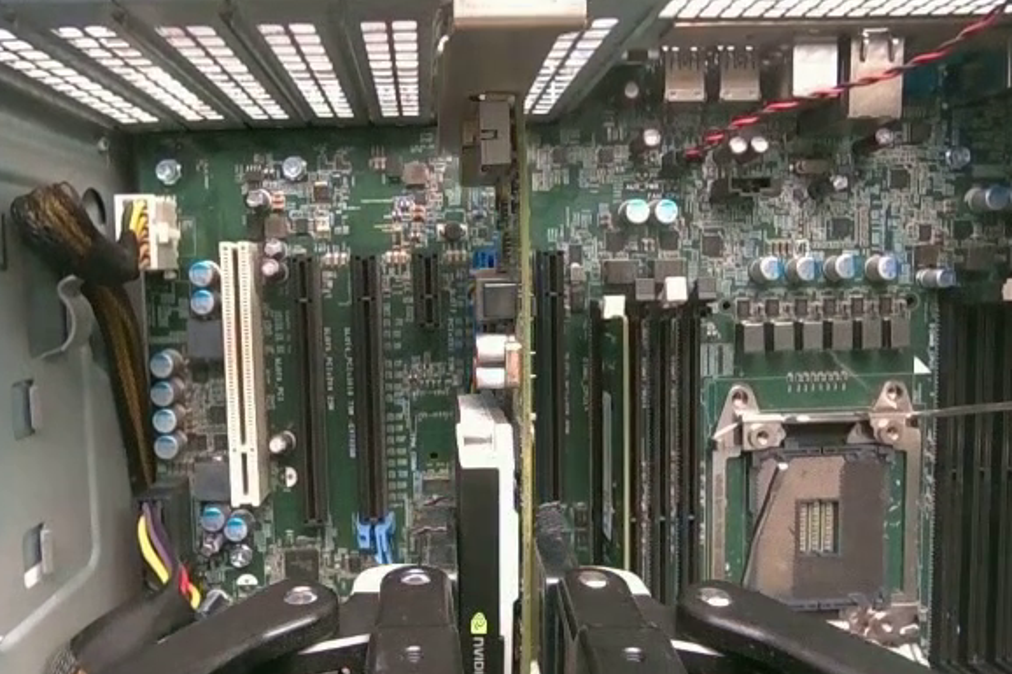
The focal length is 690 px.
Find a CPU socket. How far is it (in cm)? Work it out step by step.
Pixel: (809, 505)
Edges: (713, 495), (918, 495)
Size in pixels = 918 − 713 = 205 px
Actual size ≈ 7.5 cm
Distance from the camera = focal length × actual size ÷ size in pixels = 690 × 7.5 ÷ 205 = 25.2 cm
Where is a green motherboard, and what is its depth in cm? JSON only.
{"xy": [391, 329], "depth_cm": 23.5}
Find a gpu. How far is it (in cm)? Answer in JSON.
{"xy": [484, 480], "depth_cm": 12.5}
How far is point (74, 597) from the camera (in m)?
0.194
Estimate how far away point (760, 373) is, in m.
0.240
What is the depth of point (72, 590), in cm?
19.4
